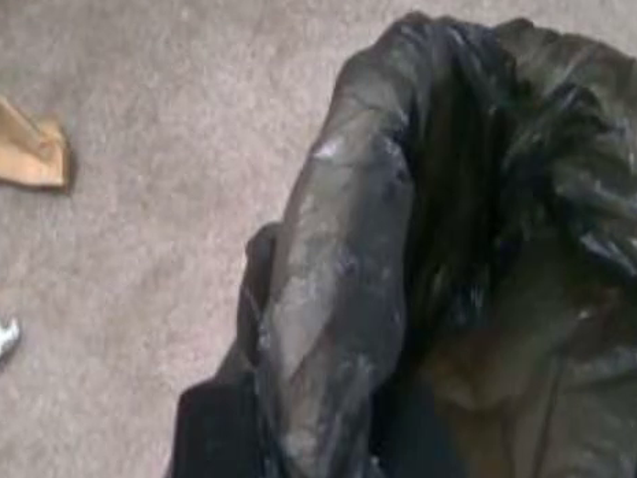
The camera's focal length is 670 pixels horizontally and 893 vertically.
In the comparison between pixel (x=85, y=93) and pixel (x=165, y=251), the closer to the camera is pixel (x=165, y=251).
Of pixel (x=84, y=467) and pixel (x=33, y=182), the one in front from the camera's view is pixel (x=84, y=467).
Of pixel (x=13, y=88) and pixel (x=100, y=399), the camera is farther from pixel (x=13, y=88).
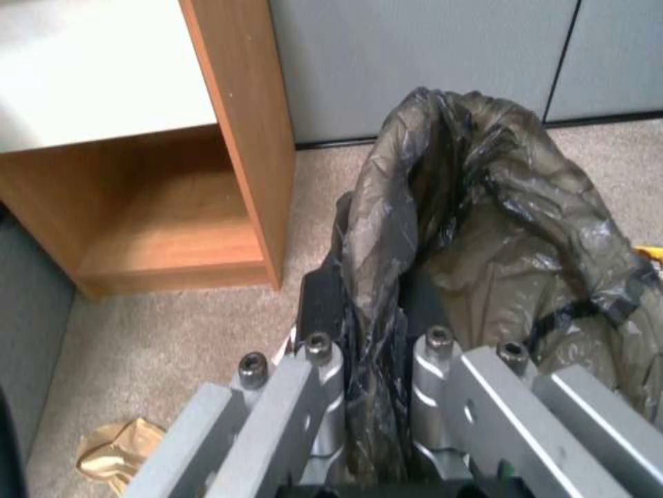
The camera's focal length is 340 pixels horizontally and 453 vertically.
In the comparison between pixel (x=127, y=473) and pixel (x=92, y=312), the closer to the camera is pixel (x=127, y=473).
Of pixel (x=222, y=207) and pixel (x=101, y=75), the one in front from the camera's view is pixel (x=101, y=75).
